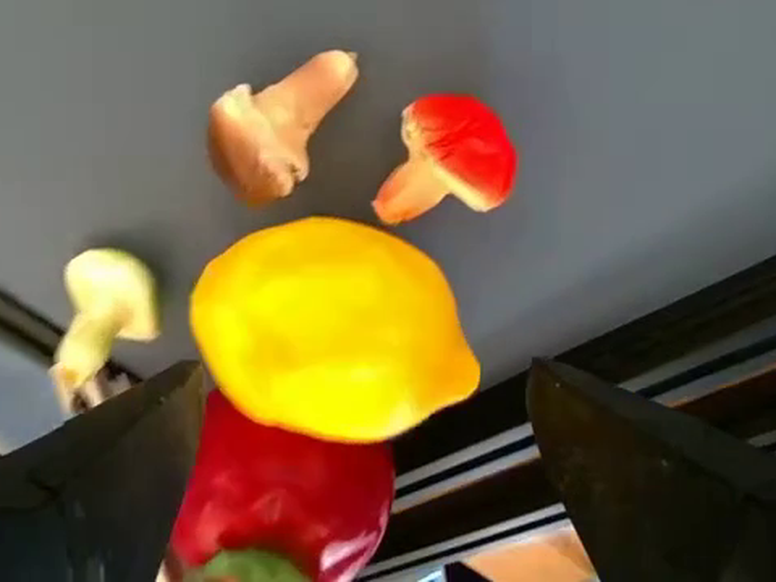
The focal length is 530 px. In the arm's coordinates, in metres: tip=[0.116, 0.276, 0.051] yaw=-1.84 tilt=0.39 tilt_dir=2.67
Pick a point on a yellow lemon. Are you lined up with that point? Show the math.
Yellow lemon: at (328, 328)
Spot straight below the gripper: (375, 377)
Offset right in the image ~ -0.011 m
Offset up in the image ~ 0.005 m
Image right, in the arm's axes = (cos(yaw), sin(yaw)) = (cos(-1.84), sin(-1.84)) = (-0.266, -0.964)
Image up, in the arm's axes = (-sin(yaw), cos(yaw)) = (0.964, -0.266)
Move = offset right * image right + offset up * image up = -0.011 * (-0.266, -0.964) + 0.005 * (0.964, -0.266) = (0.008, 0.009) m
New position = tip + move = (0.116, 0.276) + (0.008, 0.009) = (0.124, 0.285) m
Distance to move = sqrt(0.008**2 + 0.009**2) = 0.012 m
Lined up (within 0.02 m)? 0.012 < 0.02, so yes
